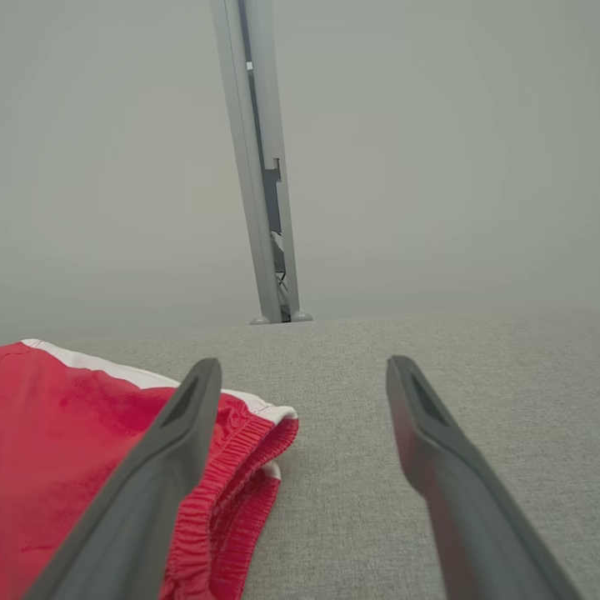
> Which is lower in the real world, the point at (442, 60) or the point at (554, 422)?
The point at (554, 422) is lower.
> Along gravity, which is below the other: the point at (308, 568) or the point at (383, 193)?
The point at (308, 568) is lower.
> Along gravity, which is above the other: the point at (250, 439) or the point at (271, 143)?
The point at (271, 143) is higher.
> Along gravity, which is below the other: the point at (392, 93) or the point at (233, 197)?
It's the point at (233, 197).
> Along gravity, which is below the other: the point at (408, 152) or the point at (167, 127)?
The point at (408, 152) is lower.
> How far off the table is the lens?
The camera is at 179 mm.
